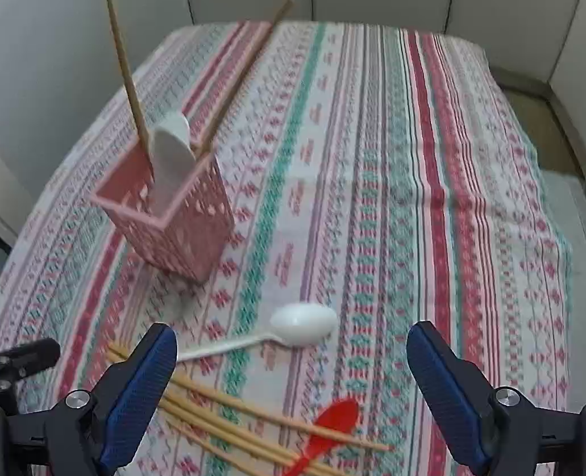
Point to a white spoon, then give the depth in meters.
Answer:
(285,329), 0.261 meters

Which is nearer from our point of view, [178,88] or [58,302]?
[58,302]

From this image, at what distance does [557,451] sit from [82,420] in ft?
0.38

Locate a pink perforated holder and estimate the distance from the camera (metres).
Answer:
(177,220), 0.225 metres

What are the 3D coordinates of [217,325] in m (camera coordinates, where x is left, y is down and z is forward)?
(0.061, 0.072, 0.277)

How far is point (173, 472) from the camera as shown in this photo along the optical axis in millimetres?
212

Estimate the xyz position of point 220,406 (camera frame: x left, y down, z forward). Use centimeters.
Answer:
(5.5, 12.9, 24.2)

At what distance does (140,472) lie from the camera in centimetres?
20.9

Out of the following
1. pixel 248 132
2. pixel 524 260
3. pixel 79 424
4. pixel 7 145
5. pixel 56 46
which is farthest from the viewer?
pixel 56 46

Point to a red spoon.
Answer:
(291, 465)

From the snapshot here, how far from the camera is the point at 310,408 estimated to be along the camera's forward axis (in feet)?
0.78

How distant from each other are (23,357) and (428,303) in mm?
294

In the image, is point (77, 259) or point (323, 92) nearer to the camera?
point (77, 259)

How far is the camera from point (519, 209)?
0.32 m

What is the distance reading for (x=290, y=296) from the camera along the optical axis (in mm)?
287

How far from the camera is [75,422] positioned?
0.06 metres

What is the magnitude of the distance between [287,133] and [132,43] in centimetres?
63.0

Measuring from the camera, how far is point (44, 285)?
29.7 cm

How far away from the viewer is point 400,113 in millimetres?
408

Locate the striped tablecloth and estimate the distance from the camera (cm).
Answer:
(404,187), 33.2 cm

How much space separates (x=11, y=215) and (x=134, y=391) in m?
0.46

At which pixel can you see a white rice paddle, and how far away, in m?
(171, 158), 0.233 m
